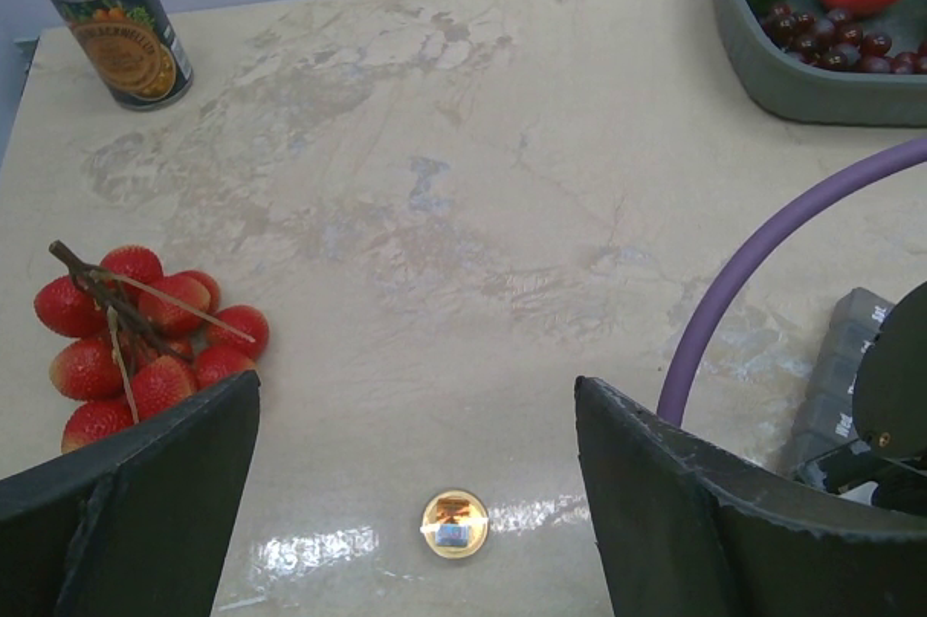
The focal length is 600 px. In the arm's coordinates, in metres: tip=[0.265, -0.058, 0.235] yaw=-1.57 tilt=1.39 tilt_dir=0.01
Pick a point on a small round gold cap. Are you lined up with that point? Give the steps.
Small round gold cap: at (454, 523)
Going straight down, the gripper lands at: (449, 535)
Gap right in the picture ≈ 0.002 m
Gap up in the picture ≈ 0.007 m
Picture right, in the arm's axes = (cos(yaw), sin(yaw)) = (cos(-1.57), sin(-1.57)) = (0.001, -1.000)
Picture up, in the arm's axes = (-sin(yaw), cos(yaw)) = (1.000, 0.001)
Move = gap right × picture right + gap up × picture up = 0.002 × (0.001, -1.000) + 0.007 × (1.000, 0.001) = (0.007, -0.002) m
Target = tip + move = (0.265, -0.058) + (0.007, -0.002) = (0.272, -0.060) m
Length of the move = √(0.007² + (-0.002)²) = 0.007 m
Lined up (within 0.02 m)? 0.007 < 0.02, so yes
